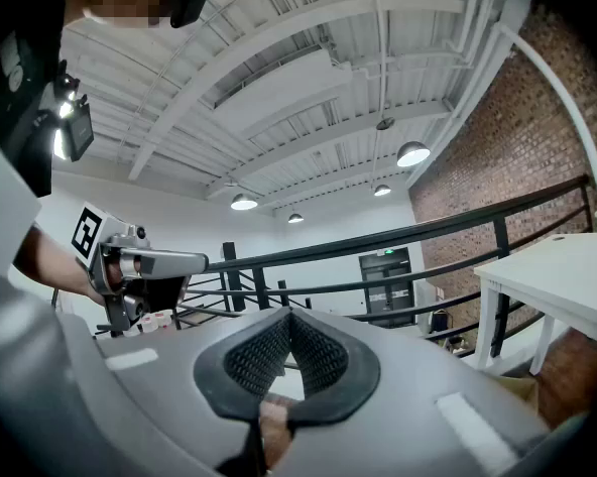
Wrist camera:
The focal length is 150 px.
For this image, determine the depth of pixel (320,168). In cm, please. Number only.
404.6
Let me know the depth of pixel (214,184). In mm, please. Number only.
3481
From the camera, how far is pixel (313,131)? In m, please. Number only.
2.512
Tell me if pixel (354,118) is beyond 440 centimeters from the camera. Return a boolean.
False
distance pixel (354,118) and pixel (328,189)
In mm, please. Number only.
3559
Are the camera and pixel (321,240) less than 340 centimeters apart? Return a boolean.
False
